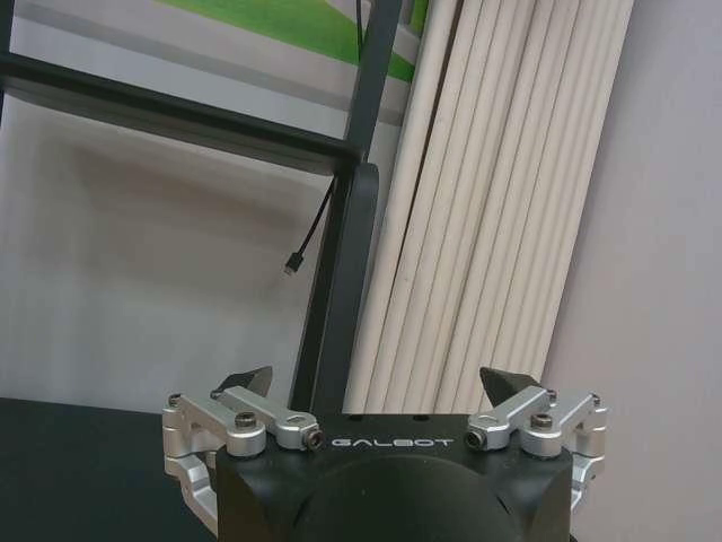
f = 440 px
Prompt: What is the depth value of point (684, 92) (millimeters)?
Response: 693 mm.

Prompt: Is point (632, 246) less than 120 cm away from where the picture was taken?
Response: Yes.

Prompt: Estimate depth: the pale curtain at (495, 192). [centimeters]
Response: 76.1 cm.

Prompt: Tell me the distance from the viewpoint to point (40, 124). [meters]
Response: 0.700 m.

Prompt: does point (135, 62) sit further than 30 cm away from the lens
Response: Yes.

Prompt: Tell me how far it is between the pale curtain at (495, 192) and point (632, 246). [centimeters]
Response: 24.3 cm.

